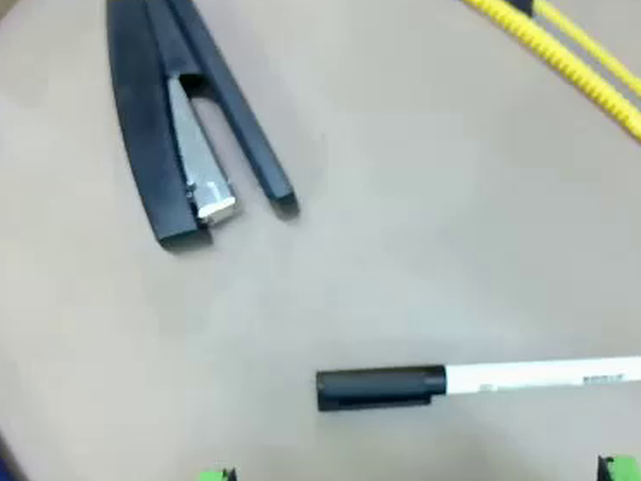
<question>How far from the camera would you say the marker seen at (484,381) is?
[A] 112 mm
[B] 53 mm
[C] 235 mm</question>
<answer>[C] 235 mm</answer>
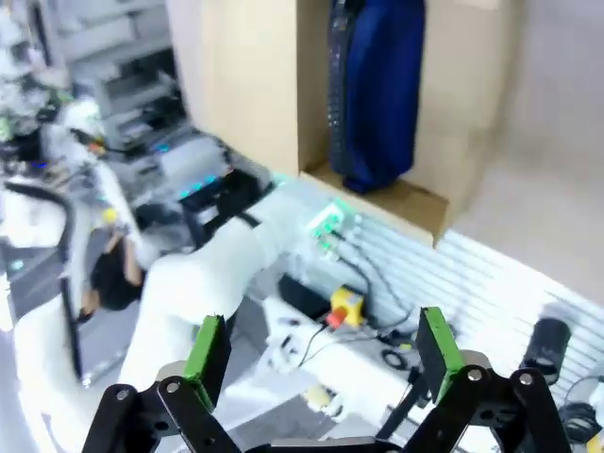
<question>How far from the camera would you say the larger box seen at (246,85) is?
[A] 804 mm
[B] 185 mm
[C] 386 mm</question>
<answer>[C] 386 mm</answer>
